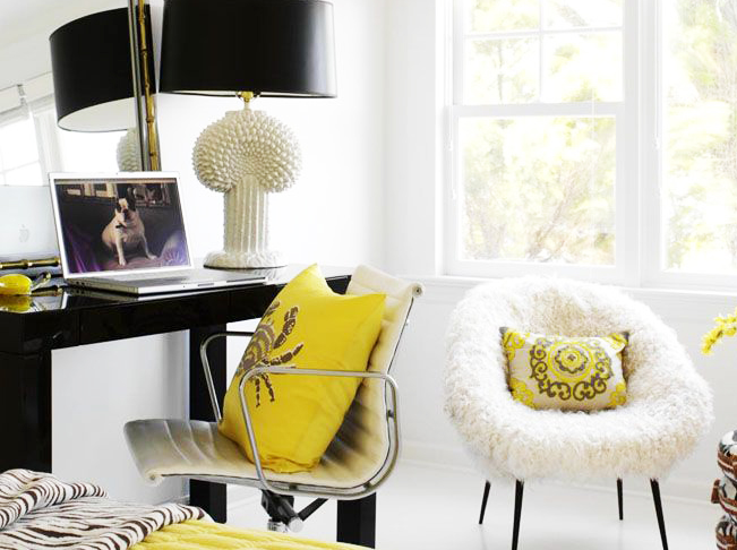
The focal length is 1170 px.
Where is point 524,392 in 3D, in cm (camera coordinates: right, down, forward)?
(49, 36, 362)

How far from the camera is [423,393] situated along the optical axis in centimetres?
472

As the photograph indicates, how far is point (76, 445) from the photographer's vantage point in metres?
3.56

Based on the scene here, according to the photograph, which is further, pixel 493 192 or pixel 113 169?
pixel 493 192

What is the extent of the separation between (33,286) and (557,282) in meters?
1.73

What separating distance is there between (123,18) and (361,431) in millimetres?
1541

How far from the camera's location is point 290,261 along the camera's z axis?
4.30 m

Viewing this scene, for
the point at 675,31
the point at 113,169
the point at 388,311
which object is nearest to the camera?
the point at 388,311

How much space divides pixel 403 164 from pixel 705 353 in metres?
1.65

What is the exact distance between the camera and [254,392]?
2.88 metres

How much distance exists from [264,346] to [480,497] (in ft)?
5.25

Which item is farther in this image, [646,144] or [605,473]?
[646,144]

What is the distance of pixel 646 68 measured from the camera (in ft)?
14.0

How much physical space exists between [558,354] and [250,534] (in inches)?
82.1

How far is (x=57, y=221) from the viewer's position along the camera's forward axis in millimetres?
3111

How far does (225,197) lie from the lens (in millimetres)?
3607

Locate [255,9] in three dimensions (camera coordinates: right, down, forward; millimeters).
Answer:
(-332, -782, 3457)

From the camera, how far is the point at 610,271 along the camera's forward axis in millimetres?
4409

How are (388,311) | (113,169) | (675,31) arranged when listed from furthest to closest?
(675,31), (113,169), (388,311)

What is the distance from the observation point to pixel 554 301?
3.88m

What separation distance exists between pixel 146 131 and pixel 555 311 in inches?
56.8

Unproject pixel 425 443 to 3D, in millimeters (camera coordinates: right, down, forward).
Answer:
(230, 680, 4733)
